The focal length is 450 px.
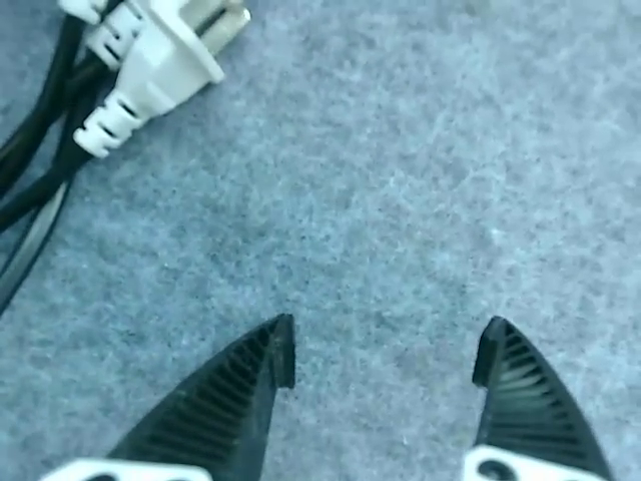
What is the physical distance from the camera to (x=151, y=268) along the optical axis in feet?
0.39

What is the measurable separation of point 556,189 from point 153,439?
0.381 ft

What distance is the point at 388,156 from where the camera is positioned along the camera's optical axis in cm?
12.3

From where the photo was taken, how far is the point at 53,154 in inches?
4.57

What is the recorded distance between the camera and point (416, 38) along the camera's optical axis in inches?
4.88

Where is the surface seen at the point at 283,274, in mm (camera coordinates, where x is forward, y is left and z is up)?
(121, 12, -9)

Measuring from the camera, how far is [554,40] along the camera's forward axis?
0.418 ft

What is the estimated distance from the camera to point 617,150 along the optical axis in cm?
12.8

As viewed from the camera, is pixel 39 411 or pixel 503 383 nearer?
pixel 503 383

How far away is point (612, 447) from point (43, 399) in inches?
6.14

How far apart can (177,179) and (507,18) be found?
10.1 cm

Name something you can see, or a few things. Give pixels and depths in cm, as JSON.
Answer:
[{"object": "loose white plug", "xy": [150, 60], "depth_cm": 10.0}]

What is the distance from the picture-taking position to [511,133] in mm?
126

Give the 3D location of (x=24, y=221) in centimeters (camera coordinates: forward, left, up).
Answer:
(11.5, 7.8, 0.5)

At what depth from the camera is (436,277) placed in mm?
124

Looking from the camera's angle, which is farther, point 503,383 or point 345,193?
point 345,193

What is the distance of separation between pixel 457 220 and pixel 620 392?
0.07 m
